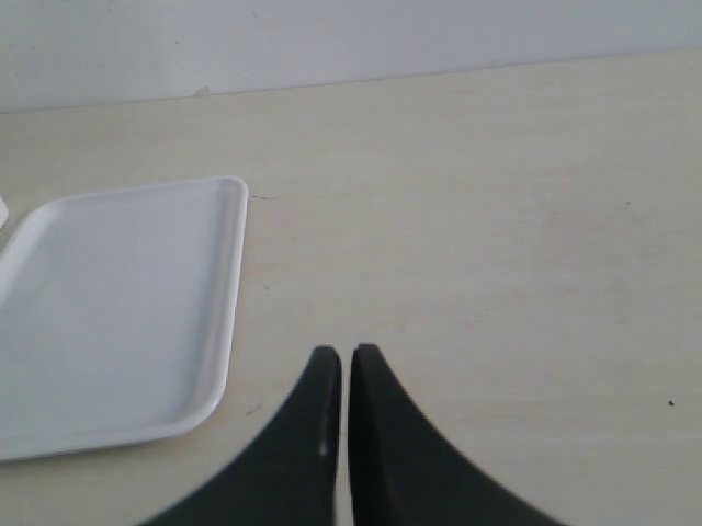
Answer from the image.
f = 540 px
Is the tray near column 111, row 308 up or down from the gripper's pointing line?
Down
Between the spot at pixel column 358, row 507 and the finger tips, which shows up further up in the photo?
The finger tips
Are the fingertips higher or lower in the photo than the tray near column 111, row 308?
Lower
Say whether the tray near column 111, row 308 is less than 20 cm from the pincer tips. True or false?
False
